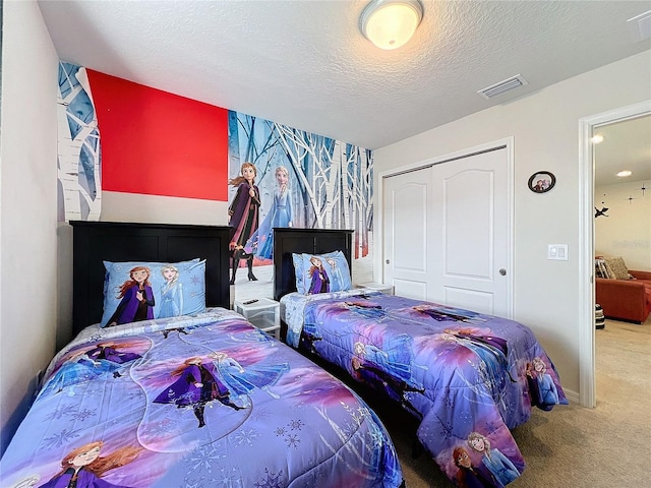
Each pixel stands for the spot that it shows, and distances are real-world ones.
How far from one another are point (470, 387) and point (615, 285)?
450 centimetres

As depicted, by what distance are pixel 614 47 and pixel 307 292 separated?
274 centimetres

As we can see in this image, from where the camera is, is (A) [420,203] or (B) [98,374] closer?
(B) [98,374]

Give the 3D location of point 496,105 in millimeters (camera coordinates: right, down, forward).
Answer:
(1515, -1228, 2484)

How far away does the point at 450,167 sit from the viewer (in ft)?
9.46

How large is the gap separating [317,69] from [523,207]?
1.99m

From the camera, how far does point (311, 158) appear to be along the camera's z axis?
10.2 feet

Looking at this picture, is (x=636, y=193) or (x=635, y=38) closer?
(x=635, y=38)

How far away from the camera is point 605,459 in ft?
5.11

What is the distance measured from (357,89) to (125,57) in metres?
1.60

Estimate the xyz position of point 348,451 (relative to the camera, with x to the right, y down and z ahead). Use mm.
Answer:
(69, 626, 846)

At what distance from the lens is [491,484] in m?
1.20

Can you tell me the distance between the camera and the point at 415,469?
1493mm

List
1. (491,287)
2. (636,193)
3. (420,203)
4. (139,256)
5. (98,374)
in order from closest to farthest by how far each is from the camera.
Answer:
(98,374) < (139,256) < (491,287) < (420,203) < (636,193)

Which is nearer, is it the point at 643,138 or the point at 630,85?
the point at 630,85

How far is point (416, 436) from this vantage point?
4.77 ft

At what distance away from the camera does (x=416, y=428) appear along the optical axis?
1.51 meters

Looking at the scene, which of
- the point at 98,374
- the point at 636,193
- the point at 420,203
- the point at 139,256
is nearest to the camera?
the point at 98,374

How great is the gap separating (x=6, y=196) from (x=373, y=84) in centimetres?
219

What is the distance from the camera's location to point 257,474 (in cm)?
70

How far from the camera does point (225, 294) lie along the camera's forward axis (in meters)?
2.37

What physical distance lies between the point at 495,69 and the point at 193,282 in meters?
2.60

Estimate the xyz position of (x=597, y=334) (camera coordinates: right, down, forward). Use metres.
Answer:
(3.46, 1.16, 3.57)
